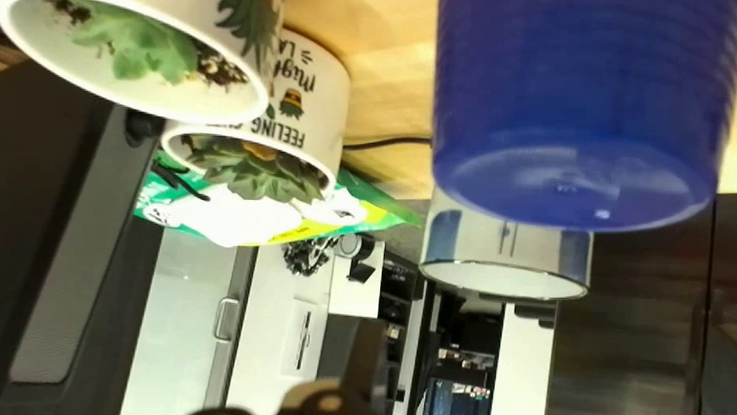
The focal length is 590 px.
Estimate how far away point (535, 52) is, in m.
0.108
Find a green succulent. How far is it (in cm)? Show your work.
Location: (259, 173)
Endpoints: (191, 153), (321, 193)
Apparent span = √((321 - 191)² + (193 - 153)²) = 136 px
Physical span ≈ 6.2 cm
Distance = focal length · physical span / apparent span = 590 · 6.2 / 136 = 26.9 cm
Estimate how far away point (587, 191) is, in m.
0.125
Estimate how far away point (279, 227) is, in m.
0.474
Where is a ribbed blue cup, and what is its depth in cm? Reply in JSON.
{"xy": [586, 77], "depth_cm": 10.5}
